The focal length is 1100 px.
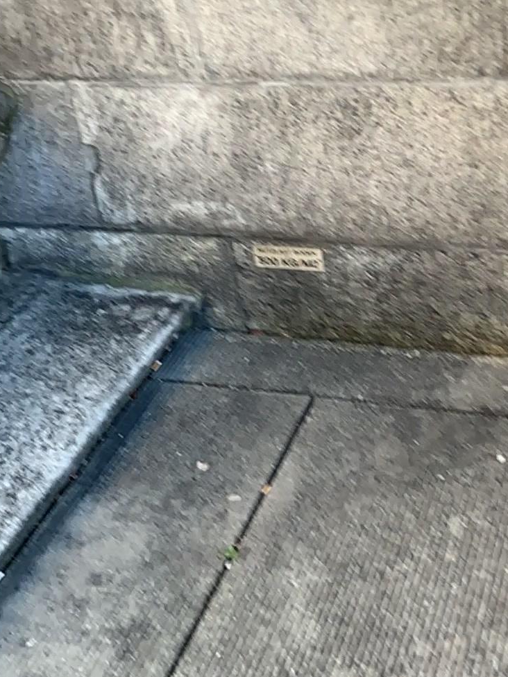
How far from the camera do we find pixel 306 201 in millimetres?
2540

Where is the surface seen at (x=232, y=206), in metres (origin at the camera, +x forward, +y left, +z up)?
(2.63, 0.05, 0.32)

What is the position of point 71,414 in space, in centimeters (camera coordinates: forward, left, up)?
(247, 40, -17)

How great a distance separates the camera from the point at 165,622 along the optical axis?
2078 millimetres

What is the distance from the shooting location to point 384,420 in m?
2.48

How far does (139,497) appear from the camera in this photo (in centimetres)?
237

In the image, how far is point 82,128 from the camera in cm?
268

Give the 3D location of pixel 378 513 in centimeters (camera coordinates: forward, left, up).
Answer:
(223, -25, -34)

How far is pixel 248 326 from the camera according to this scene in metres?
2.80

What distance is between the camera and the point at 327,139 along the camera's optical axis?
2428 millimetres

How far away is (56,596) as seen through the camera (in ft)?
7.14

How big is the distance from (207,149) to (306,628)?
1124mm

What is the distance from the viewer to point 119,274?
2.87 m
